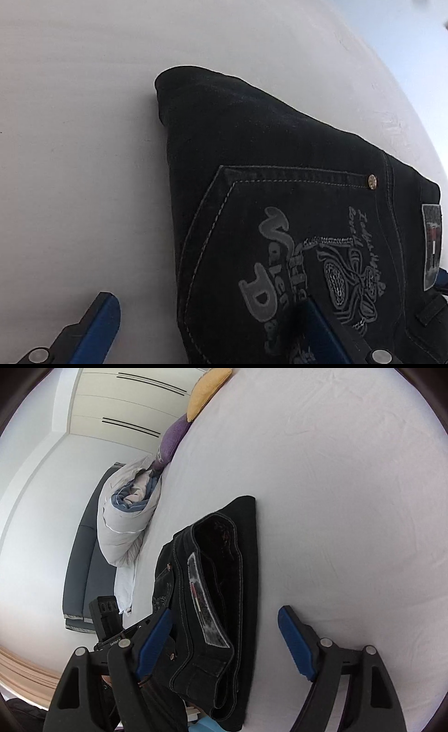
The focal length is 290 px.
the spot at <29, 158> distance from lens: 13.3 centimeters.
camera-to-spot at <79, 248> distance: 12.5 centimeters.
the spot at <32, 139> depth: 13.8 centimeters.
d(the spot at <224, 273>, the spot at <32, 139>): 13.1 centimeters.
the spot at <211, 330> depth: 10.6 centimeters.
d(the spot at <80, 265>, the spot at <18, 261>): 3.2 centimeters.
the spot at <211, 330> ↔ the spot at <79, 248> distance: 7.6 centimeters.
